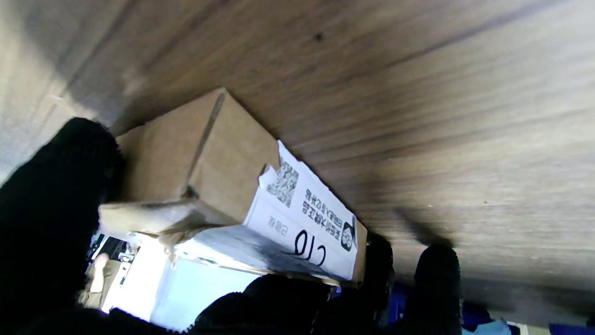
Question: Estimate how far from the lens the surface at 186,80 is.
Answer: 6.9 cm

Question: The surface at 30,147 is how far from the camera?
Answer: 15.6 cm

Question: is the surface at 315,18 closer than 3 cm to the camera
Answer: no

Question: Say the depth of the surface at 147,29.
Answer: 5.7 cm

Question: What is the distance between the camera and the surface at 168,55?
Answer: 6.2 cm

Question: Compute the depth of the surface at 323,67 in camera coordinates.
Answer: 5.5 cm

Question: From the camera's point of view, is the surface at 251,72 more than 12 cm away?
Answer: no

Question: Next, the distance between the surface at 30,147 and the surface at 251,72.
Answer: 17.9 cm

